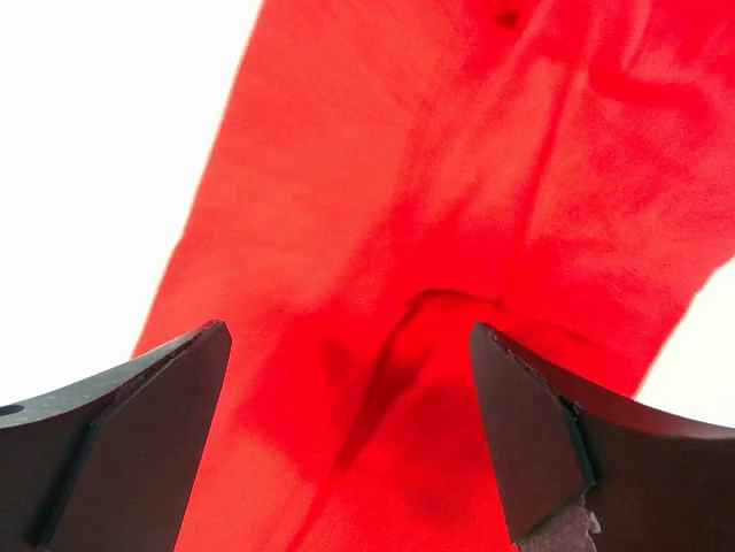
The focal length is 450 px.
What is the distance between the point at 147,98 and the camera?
24.6 cm

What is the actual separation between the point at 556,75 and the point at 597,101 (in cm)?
2.0

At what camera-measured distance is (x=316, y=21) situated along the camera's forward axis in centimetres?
21.3

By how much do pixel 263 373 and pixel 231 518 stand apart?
0.246ft

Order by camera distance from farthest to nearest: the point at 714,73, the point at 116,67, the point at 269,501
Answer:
1. the point at 116,67
2. the point at 269,501
3. the point at 714,73

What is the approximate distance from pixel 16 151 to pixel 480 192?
0.28m

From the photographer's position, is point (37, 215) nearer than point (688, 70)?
No

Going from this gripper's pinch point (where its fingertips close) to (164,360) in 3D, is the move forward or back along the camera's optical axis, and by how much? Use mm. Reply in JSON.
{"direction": "back", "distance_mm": 44}

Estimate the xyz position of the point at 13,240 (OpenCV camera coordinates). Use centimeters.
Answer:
(-21.9, -2.6, 27.4)

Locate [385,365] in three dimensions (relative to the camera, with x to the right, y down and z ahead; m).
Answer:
(0.008, 0.038, 0.209)

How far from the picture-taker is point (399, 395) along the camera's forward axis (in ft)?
0.69

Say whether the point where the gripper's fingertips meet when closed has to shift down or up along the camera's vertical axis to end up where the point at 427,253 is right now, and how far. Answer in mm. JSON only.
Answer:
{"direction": "up", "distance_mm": 30}

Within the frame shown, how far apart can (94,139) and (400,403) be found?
225 mm

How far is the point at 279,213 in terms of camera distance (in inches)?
8.66

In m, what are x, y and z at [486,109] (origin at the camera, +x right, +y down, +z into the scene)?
(0.052, -0.075, 0.195)

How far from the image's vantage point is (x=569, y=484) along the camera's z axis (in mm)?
79

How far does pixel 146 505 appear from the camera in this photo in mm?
95

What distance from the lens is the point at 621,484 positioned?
6.3 cm

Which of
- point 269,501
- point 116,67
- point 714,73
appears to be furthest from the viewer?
point 116,67

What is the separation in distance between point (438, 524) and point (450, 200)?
14.8 cm

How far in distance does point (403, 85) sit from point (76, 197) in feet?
0.65

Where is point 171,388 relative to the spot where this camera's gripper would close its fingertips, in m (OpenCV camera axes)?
(-0.040, 0.008, -0.043)

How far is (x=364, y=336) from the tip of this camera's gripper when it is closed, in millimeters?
61

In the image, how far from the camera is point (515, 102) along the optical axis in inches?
7.57

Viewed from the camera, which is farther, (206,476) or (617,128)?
(206,476)

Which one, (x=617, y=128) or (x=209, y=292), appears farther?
(x=209, y=292)

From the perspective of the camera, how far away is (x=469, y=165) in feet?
0.64
